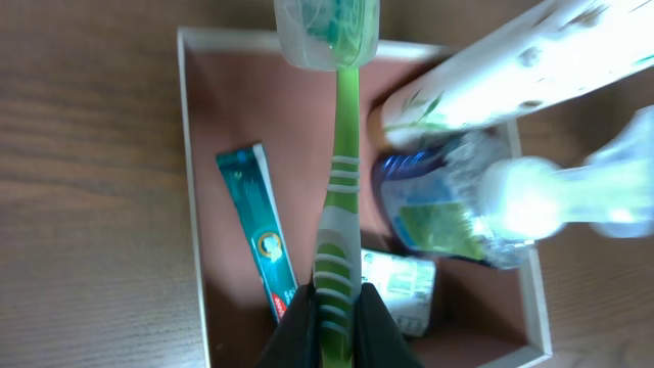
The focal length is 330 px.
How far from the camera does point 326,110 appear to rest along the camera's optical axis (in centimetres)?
26.4

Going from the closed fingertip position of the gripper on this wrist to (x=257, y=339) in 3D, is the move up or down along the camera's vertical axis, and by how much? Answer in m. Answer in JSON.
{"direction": "down", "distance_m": 0.073}

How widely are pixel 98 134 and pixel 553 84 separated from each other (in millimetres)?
255

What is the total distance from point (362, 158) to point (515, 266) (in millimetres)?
133

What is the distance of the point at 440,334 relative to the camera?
246 mm

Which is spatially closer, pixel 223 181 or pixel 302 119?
pixel 223 181

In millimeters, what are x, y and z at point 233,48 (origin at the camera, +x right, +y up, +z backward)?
(-48, 68, -165)

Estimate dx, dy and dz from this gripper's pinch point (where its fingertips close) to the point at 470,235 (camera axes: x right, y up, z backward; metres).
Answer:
(0.081, 0.005, -0.092)

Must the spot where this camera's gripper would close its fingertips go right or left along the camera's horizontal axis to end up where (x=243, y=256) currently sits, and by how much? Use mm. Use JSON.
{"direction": "left", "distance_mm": 59}

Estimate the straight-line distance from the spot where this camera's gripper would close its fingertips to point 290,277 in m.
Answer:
0.128

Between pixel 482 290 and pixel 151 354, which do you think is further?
pixel 482 290

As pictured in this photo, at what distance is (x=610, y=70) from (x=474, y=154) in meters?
0.070

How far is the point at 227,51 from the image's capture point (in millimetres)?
167

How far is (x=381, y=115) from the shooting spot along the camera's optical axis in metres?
0.256

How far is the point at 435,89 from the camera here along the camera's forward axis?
19.6cm

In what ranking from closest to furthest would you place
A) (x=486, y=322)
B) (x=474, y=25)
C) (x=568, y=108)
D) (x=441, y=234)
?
(x=441, y=234)
(x=486, y=322)
(x=474, y=25)
(x=568, y=108)

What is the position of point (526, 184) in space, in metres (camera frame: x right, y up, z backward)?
(0.097, 0.000, -0.162)

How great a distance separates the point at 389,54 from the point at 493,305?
181mm

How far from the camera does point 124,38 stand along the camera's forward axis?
0.220 metres

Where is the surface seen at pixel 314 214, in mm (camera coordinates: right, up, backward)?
(-12, -22, -252)

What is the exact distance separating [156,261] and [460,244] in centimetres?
19.1

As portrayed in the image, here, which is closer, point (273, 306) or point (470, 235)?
point (470, 235)

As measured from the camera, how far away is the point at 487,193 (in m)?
0.175

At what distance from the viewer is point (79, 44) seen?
211 mm

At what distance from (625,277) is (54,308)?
532 millimetres

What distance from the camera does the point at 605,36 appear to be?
4.61 inches

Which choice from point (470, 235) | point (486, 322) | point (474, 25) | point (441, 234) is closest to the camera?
point (470, 235)
